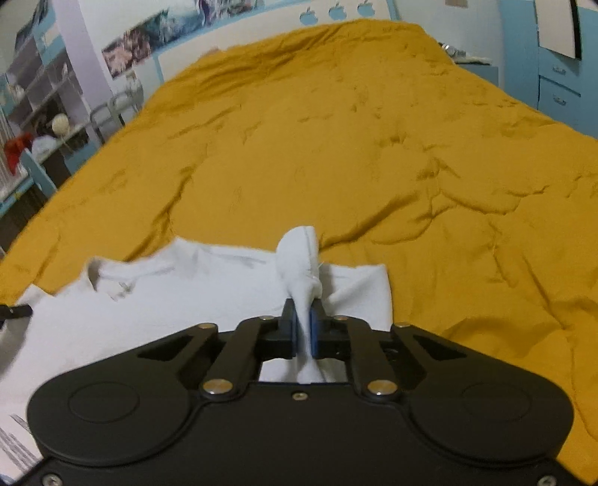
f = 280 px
- What is the distance between the camera and the spot at x=163, y=394?
(1) 5.1 cm
(2) 3.4 cm
- (1)
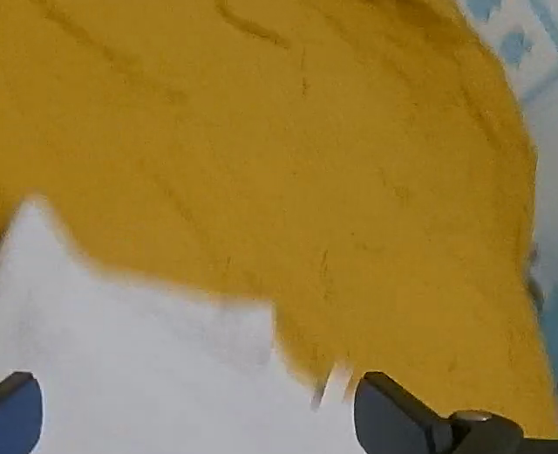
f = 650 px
- What is the distance between the camera and the spot at x=248, y=216?
(1) 84.4 cm
(2) 46.9 cm
- (2)
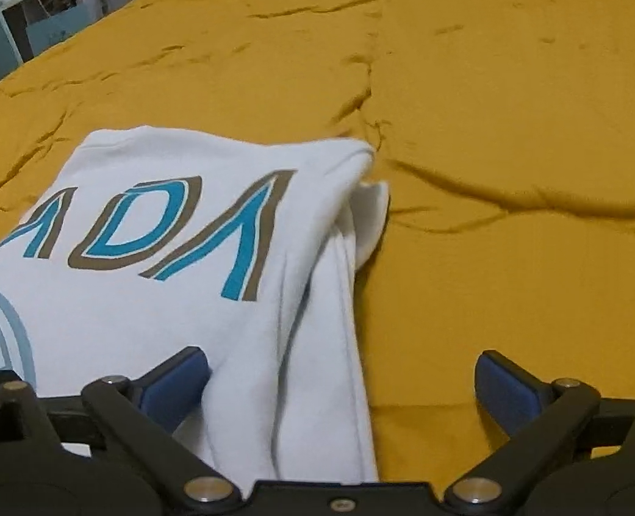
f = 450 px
- What is the distance between the camera and the spot at x=385, y=381?
(1) 16.0 cm
(2) 7.9 cm
(3) 3.9 cm
(4) 32.4 cm
- (1)
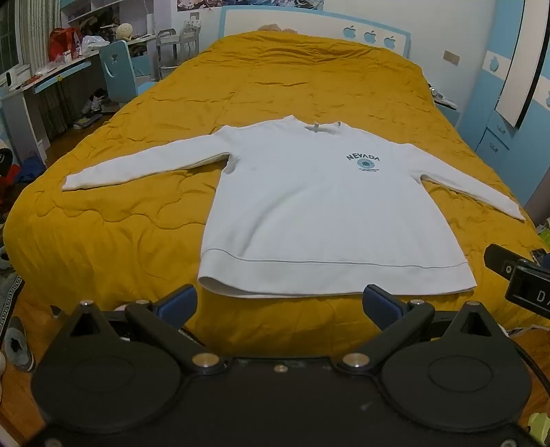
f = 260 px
- What is the distance between the camera and the spot at x=273, y=10?
(1) 145.6 cm
(2) 76.0 cm
- (1)
